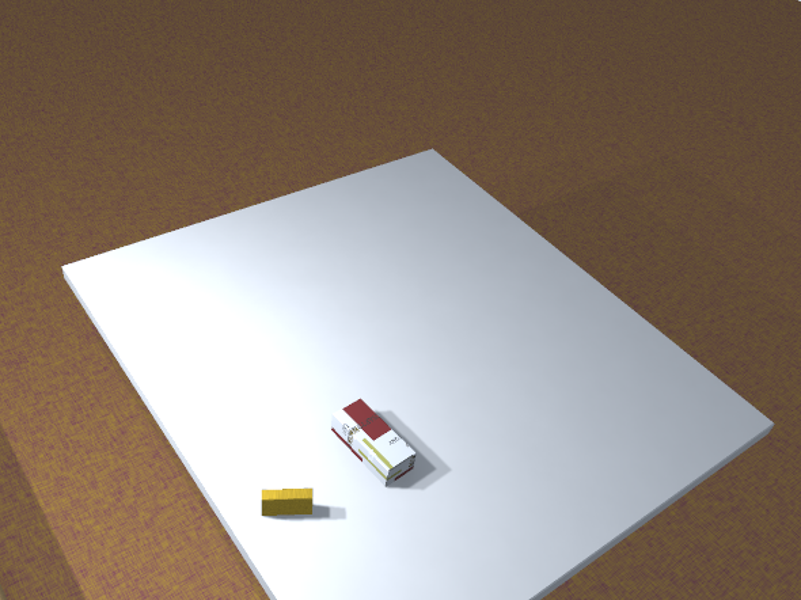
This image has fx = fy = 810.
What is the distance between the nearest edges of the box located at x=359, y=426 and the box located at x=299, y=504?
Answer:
10 centimetres
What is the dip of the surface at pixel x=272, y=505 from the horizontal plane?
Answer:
88°
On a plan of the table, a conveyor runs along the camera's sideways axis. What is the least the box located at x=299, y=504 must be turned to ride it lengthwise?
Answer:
7°
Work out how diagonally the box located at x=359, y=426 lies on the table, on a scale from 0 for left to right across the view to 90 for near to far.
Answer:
48°
